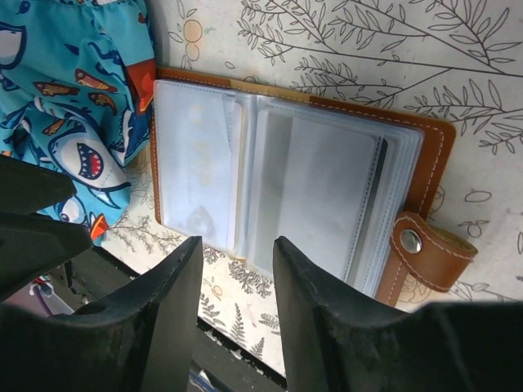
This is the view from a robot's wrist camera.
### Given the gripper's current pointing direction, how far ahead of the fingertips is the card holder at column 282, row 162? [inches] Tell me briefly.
Approximately 1.4 inches.

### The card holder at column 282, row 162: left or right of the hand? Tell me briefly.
It's right for the card holder at column 282, row 162.

